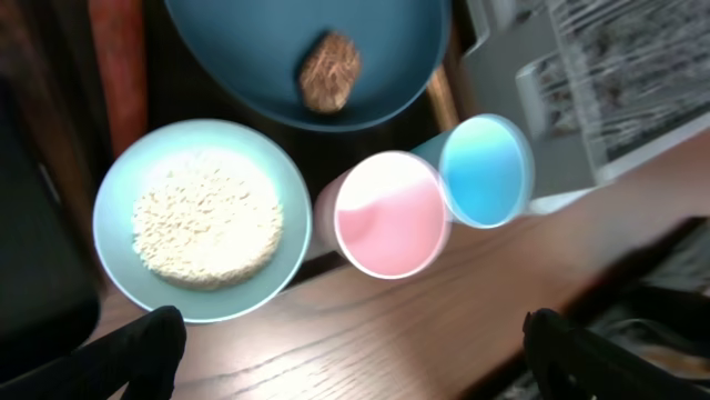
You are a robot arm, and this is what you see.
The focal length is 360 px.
Prompt: Please determine how far apart the surface at <79, 245> and the surface at <479, 38> are.
A. 34.1 cm
B. 58.9 cm
C. 19.7 cm
Response: A

Prompt: Judging by depth only, is the surface at <79, 245> nearer to the viewer than the surface at <401, 137>?
A. Yes
B. No
Response: A

Prompt: Give me the direct distance from the surface at <235, 113> to the surface at <401, 137>.
A. 20.1 cm
B. 13.7 cm
C. 9.3 cm
D. 6.4 cm
Response: B

Prompt: Of the surface at <479, 38> and the surface at <265, 216>, which has the smaller depth?
A. the surface at <265, 216>
B. the surface at <479, 38>
Response: A

Prompt: Given 60 cm, is the surface at <270, 123> nearer the camera than that?
A. Yes
B. No
Response: A

Prompt: How far into the scene is the surface at <235, 113>, counting from the camera?
A. 65.1 cm
B. 41.2 cm
C. 26.1 cm
Response: C

Prompt: Please tell me the depth of the surface at <174, 119> as seen from the camera.
A. 12.3 cm
B. 24.6 cm
Response: B

